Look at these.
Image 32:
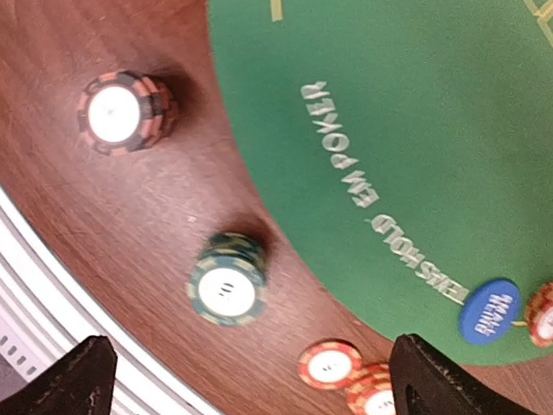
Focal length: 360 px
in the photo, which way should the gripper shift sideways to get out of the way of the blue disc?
Left.
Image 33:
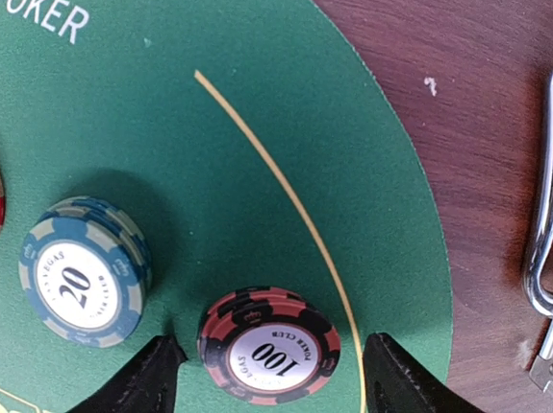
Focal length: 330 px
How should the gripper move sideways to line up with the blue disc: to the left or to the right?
Left.
